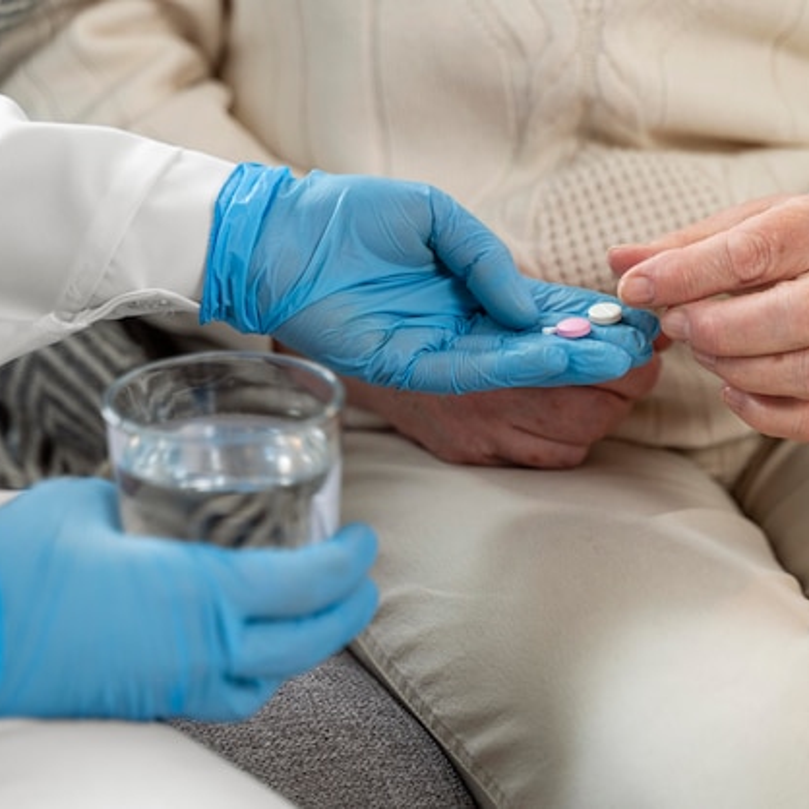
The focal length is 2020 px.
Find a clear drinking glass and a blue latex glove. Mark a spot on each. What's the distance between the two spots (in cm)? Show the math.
Clear drinking glass: pixel (227, 448), depth ≈ 65.8 cm
Blue latex glove: pixel (113, 614), depth ≈ 66.7 cm
Difference in the image plane ≈ 6.7 cm
Depth difference = 66.7 - 65.8 = 0.9 cm
Distance = √(difference in the image plane² + depth difference²) = √(6.7² + 0.9²) = 6.8 cm
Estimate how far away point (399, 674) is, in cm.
83.4
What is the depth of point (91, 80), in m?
0.925
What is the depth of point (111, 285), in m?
0.822
